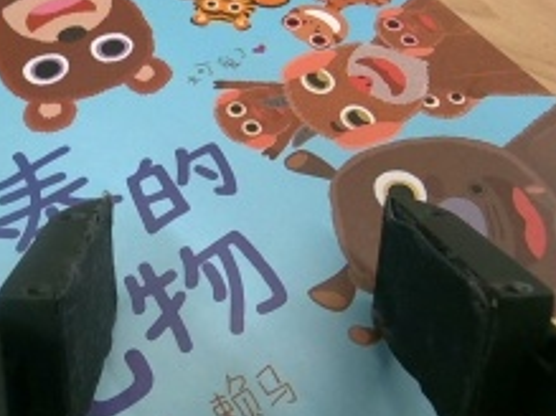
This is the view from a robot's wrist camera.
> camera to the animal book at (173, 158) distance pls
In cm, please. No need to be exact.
Approximately 13 cm.
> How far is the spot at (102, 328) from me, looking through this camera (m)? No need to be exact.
About 0.08 m from the camera.
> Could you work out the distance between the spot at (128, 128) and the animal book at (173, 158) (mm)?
Looks like 15 mm.
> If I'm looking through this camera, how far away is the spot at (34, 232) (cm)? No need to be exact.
Its depth is about 11 cm.
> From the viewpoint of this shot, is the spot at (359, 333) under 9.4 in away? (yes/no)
Yes.
